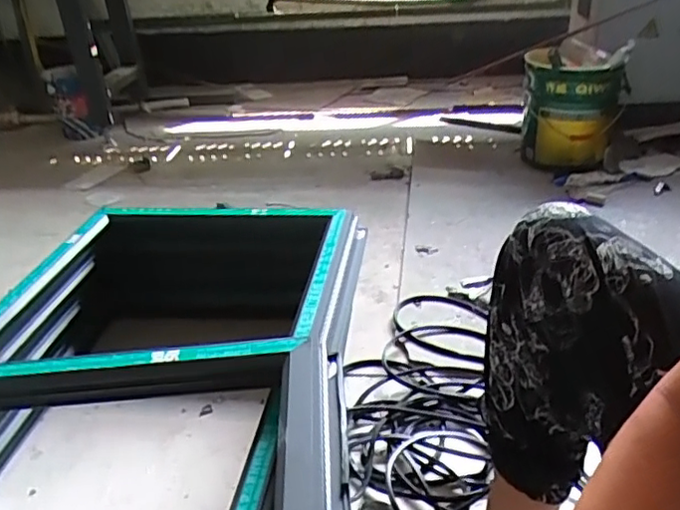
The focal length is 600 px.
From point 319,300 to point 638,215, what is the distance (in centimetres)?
107.9

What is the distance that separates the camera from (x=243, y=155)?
7.258 ft

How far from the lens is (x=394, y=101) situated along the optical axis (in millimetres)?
2570

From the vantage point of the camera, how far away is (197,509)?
0.936 metres

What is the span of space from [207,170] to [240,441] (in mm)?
1274

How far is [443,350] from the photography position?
1.203 metres

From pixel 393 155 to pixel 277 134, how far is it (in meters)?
0.568

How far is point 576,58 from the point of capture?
185.1 cm

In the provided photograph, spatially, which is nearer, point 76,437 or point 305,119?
point 76,437

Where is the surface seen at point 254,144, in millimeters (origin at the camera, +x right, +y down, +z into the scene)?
(-328, -423, 2335)

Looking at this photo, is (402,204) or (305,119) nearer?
(402,204)

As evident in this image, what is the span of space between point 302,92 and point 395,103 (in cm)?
45.7

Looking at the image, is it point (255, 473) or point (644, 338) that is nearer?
point (644, 338)

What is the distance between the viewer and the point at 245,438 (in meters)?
1.048

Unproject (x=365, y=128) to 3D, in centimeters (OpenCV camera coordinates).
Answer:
(9.8, -47.5, 227.8)

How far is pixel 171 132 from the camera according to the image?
2539 mm

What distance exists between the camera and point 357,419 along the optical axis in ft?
3.452

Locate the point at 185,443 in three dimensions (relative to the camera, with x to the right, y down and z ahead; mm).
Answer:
(-271, 332, 1071)

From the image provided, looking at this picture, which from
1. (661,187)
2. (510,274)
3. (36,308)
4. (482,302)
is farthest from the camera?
(661,187)

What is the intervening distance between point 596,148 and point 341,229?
1100 mm

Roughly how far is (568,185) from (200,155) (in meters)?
1.310

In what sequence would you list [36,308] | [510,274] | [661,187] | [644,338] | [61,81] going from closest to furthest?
[644,338] < [510,274] < [36,308] < [661,187] < [61,81]

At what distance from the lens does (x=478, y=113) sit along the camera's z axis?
2.289 m
